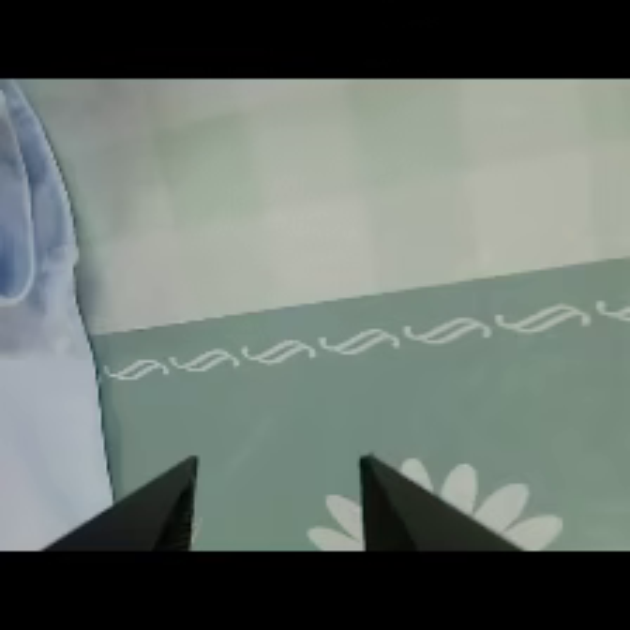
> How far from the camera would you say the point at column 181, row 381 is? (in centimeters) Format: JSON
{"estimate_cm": 29.5}
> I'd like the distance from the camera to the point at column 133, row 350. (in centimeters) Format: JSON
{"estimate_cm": 29.8}
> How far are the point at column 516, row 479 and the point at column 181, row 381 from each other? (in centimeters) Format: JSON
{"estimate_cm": 14.9}
